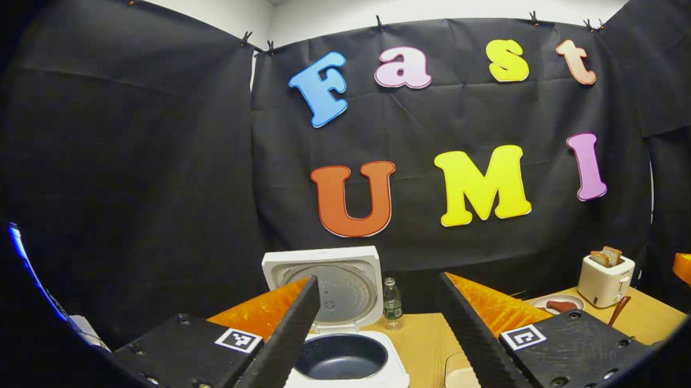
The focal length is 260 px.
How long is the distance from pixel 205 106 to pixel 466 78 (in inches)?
38.76

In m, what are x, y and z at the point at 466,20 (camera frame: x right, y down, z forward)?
(0.498, -0.857, 0.744)

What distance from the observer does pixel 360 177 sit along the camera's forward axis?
34.90 inches

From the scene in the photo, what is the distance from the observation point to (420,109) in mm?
821

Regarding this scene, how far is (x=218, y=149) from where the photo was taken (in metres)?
0.834

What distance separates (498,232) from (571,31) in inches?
42.44

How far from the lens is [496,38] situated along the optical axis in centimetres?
69.9

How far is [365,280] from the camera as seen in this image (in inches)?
18.12

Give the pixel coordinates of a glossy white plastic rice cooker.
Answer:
[347,385]

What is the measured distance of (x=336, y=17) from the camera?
114.5 cm

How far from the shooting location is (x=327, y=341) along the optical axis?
45.8 cm

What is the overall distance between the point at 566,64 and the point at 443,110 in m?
0.619

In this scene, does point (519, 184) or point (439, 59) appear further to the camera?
point (439, 59)

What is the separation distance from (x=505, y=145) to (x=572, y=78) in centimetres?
48.2

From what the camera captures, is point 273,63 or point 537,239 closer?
point 537,239

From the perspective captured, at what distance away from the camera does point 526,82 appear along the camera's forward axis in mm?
670

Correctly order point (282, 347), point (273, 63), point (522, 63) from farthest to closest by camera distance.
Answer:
point (273, 63), point (522, 63), point (282, 347)

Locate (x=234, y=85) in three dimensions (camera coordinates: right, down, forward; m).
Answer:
(-0.479, -0.485, 0.877)
